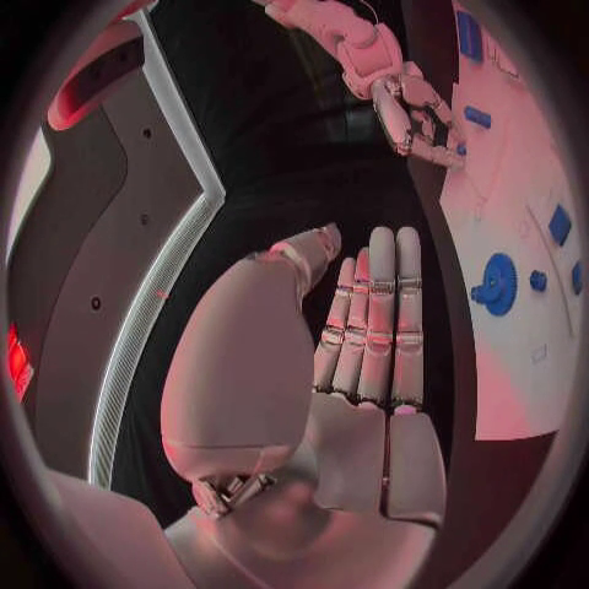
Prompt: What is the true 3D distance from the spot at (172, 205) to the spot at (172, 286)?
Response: 2.1 feet

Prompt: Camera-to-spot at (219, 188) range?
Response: Looks like 4.8 feet.

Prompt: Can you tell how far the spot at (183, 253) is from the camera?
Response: The spot at (183, 253) sits about 4.2 feet away.

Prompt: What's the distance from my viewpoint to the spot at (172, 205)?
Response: I'd say 4.1 feet.

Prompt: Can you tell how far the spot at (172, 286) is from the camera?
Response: I'd say 4.0 feet.

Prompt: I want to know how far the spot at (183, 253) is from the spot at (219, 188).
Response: About 2.1 feet, straight-line.

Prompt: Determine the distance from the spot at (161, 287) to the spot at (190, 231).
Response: Roughly 1.6 feet.

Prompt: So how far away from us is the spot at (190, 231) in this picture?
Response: Its depth is about 4.3 feet.

